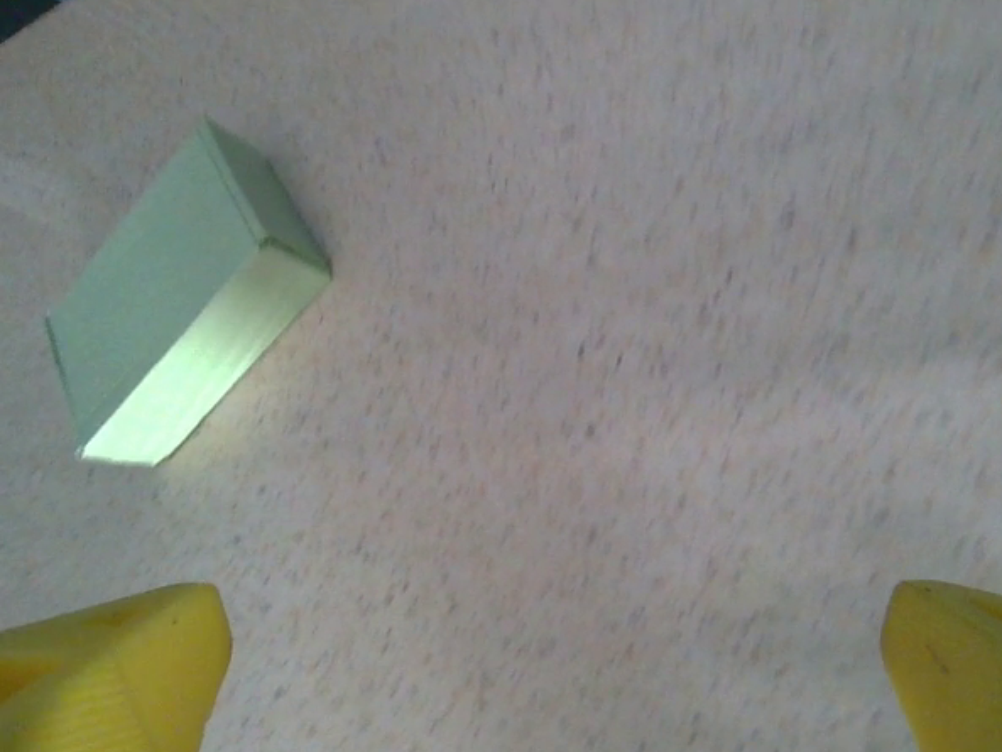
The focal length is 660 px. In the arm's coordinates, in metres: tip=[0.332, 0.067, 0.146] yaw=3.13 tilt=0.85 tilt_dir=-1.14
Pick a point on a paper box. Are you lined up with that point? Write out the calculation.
Paper box: at (168, 296)
Where the gripper would land if lowered vertically: (742, 586)
Gap right in the picture ≈ -0.250 m
Gap up in the picture ≈ 0.132 m
Picture right, in the arm's axes = (cos(yaw), sin(yaw)) = (cos(3.13), sin(3.13)) = (-1.000, 0.012)
Picture up, in the arm's axes = (-sin(yaw), cos(yaw)) = (-0.012, -1.000)
Move = gap right × picture right + gap up × picture up = -0.250 × (-1.000, 0.012) + 0.132 × (-0.012, -1.000) = (0.248, -0.135) m
Goal = tip + move = (0.332, 0.067) + (0.248, -0.135) = (0.580, -0.068) m
Length of the move = √(0.248² + (-0.135)²) = 0.282 m
Lined up (within 0.02 m)? 0.282 ≥ 0.02, so no
